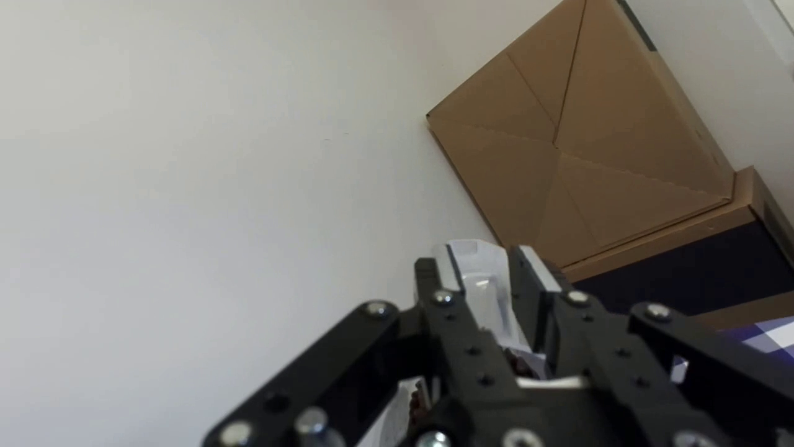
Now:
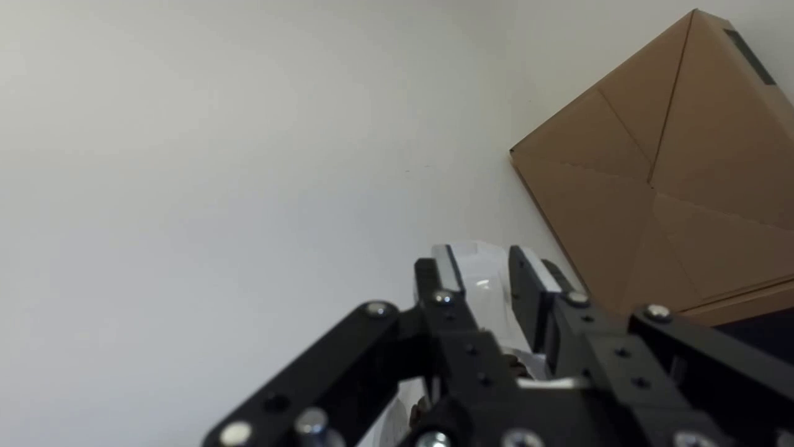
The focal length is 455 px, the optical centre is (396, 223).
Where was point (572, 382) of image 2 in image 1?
on the gripper
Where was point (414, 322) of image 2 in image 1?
on the gripper
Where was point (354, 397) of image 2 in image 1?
on the gripper
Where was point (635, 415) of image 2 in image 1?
on the gripper
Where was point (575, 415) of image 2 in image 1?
on the gripper
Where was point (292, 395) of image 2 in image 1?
on the gripper
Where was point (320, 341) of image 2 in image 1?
on the gripper
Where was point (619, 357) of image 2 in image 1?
on the gripper
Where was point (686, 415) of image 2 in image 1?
on the gripper
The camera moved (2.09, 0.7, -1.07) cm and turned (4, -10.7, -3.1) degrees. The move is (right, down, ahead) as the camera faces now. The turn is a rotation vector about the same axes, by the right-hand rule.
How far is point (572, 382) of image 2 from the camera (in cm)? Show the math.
Match in image 1: it moves with the camera, so can't triangulate
Estimated depth ≈ 10.3 cm
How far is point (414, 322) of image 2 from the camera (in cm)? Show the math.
Match in image 1: it moves with the camera, so can't triangulate
Estimated depth ≈ 12.4 cm
